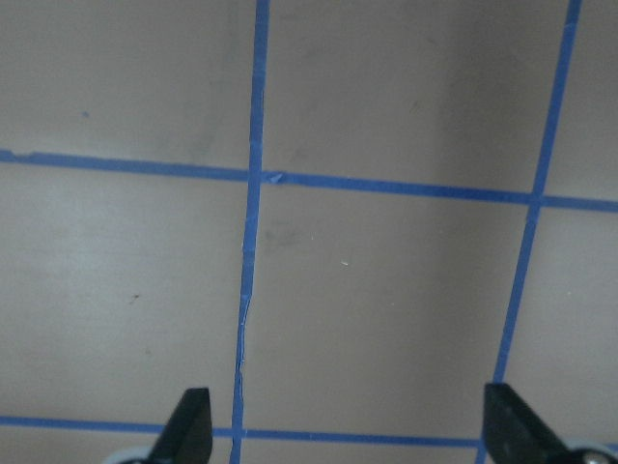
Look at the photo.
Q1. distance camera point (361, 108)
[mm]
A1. 354 mm

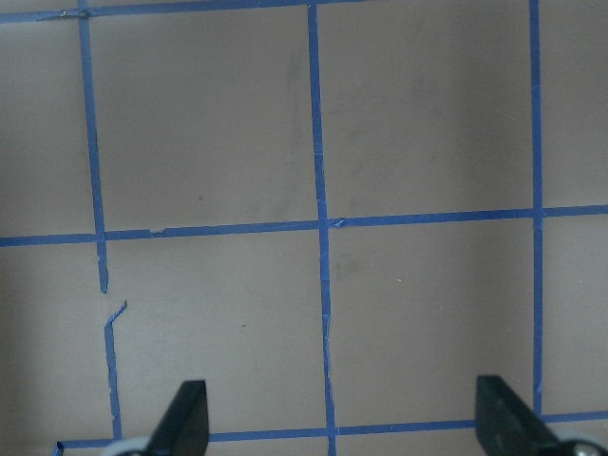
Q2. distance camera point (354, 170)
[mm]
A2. 479 mm

